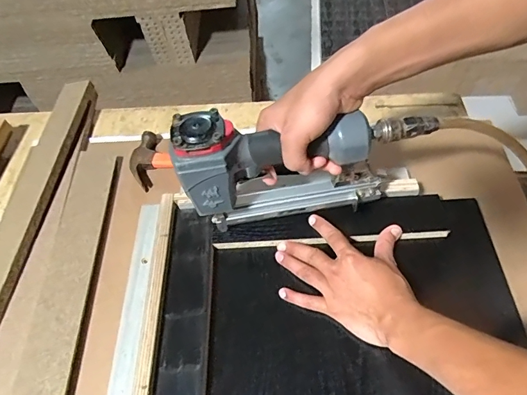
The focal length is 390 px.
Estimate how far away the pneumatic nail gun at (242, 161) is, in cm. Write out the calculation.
Edges: (170, 129), (435, 129)
Physical size ~ 28.8 cm
Size in pixels = 435 - 170 = 265 px
Distance from the camera = focal length * physical size / size in pixels = 390 * 28.8 / 265 = 42.4 cm
